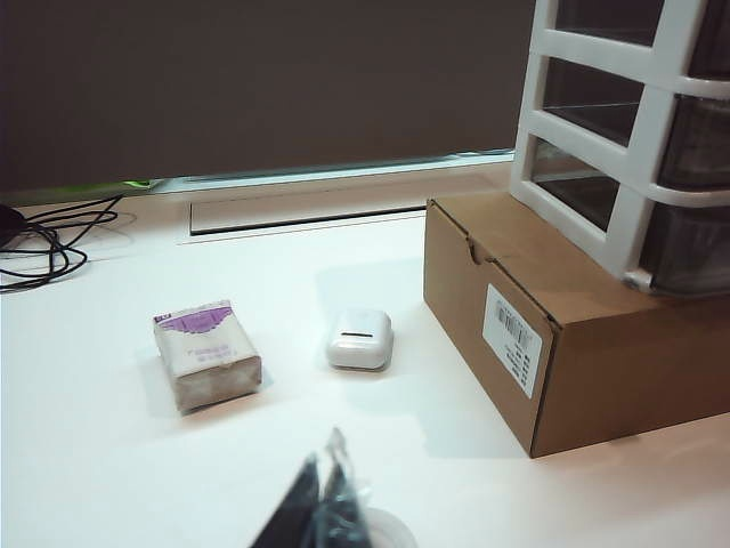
Input: Checking: how far is point (606,216) from my camera right now?
Output: 303 millimeters
Input: How much distance separates the camera from point (380,117)?
Output: 666 millimeters
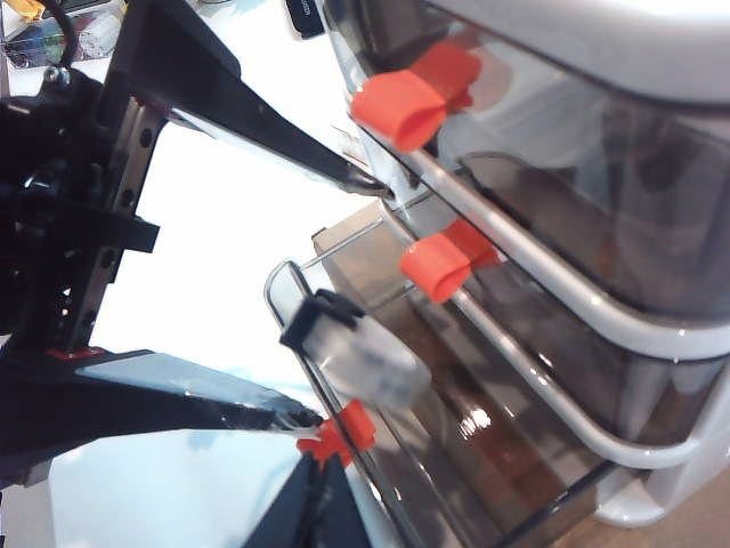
Input: Checking: how far is point (711,167) from my camera right now?
Output: 60 millimeters
Input: How much distance separates the camera from point (135,492)?
Output: 306 millimeters
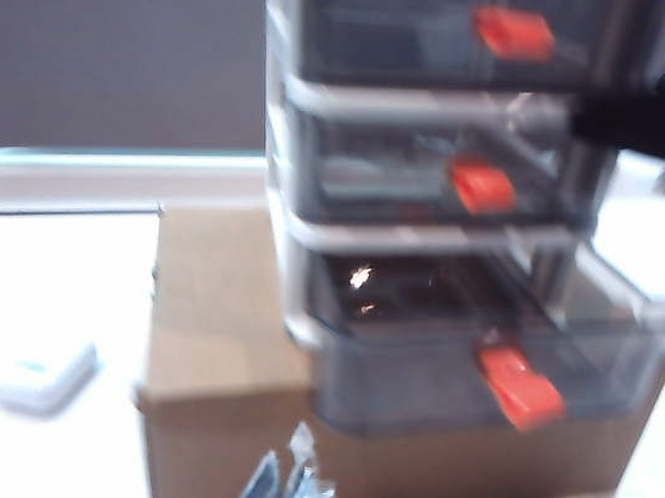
Input: Checking: how far is point (42,158) from my camera right now?
Output: 679 millimeters
Input: How much distance separates the camera from point (602,300)?
Output: 242 millimeters
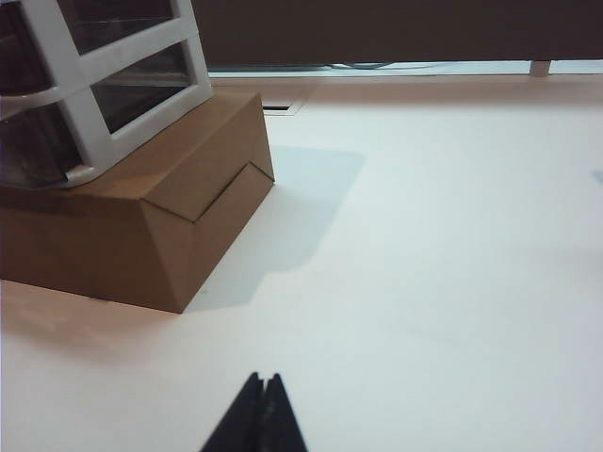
Input: Checking: how far is point (361,247) from my camera right now?
Output: 325 millimeters
Input: How much distance separates the camera from point (228,113)?
Output: 328 millimeters
